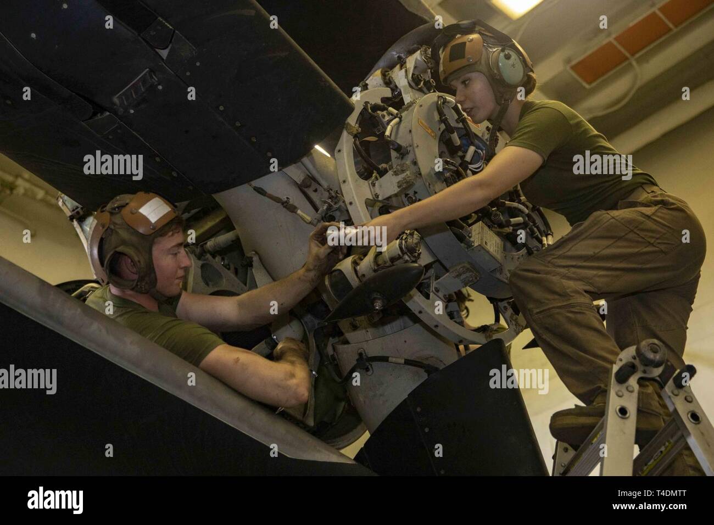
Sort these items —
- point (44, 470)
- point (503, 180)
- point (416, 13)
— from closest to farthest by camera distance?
1. point (44, 470)
2. point (503, 180)
3. point (416, 13)

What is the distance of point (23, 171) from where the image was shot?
188 inches

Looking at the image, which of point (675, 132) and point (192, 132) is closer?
point (192, 132)

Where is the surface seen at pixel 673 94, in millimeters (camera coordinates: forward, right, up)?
(5391, 2108, 1123)

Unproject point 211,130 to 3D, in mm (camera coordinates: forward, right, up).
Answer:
(2609, -471, 425)

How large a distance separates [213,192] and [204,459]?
47.8 inches

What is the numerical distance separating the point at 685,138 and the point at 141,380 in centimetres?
441

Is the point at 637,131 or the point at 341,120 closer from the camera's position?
the point at 341,120

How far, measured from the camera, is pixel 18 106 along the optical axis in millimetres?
2602

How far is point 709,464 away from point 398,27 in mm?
2362

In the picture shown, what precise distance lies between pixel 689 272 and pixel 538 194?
1.84 ft

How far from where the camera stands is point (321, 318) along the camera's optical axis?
2883 mm

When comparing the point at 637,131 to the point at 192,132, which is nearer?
the point at 192,132

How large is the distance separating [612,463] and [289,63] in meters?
1.51

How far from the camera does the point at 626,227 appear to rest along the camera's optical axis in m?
2.43

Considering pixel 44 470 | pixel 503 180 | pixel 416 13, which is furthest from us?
pixel 416 13

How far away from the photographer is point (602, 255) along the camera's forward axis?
94.5 inches

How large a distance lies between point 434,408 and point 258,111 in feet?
3.58

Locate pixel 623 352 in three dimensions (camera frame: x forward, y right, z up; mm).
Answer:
(1980, 652, -221)

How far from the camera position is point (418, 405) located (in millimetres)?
2527

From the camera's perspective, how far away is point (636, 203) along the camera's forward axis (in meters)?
2.57

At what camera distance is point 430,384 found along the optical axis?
253 cm

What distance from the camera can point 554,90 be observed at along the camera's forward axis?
5590 mm
